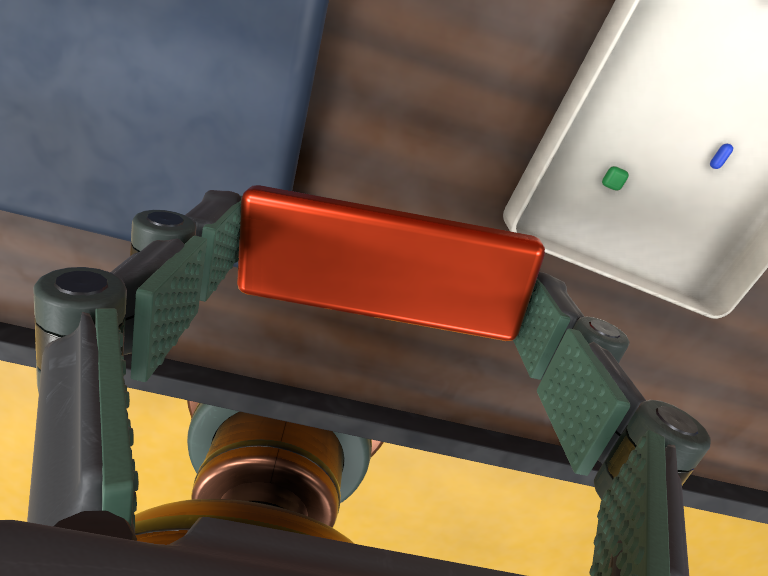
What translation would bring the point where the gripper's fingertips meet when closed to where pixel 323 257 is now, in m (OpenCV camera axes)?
(-0.020, -0.008, -0.004)

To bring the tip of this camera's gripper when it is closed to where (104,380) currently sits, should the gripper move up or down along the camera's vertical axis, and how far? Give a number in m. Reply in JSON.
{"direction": "down", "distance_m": 0.017}

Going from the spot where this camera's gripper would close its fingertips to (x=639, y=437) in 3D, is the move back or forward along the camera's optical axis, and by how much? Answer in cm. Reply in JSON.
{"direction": "back", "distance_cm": 5.5}

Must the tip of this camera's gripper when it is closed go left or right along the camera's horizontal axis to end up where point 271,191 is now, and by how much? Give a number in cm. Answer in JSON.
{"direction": "left", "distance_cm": 3.6}

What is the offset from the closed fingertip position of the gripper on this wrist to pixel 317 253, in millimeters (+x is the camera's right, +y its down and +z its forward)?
(-22, -9, -4)

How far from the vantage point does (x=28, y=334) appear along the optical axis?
0.414 m

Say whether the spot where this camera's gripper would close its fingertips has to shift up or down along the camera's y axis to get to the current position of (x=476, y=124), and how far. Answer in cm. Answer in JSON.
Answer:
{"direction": "up", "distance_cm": 10.9}

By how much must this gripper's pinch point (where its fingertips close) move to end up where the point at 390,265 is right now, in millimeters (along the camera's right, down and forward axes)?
(2, -5, -4)

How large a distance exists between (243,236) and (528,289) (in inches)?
3.75

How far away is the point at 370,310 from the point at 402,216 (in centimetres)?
3.4

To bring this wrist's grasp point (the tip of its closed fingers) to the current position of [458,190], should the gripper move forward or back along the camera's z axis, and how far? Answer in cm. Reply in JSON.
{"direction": "forward", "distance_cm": 19.5}

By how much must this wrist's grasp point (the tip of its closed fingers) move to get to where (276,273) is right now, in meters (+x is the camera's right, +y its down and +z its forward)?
(-0.036, -0.003, 0.000)

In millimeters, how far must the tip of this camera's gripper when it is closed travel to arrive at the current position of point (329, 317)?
250

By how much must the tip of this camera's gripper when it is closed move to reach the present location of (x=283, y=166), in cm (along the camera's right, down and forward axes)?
(-6.6, -7.8, 16.2)

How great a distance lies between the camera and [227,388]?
421mm

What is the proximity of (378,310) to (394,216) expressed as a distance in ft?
0.109

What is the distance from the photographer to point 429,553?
1798 mm

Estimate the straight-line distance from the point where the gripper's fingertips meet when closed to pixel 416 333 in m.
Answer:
0.255

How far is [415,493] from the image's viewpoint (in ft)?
5.454

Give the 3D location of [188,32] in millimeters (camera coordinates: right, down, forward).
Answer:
(-114, -149, 296)
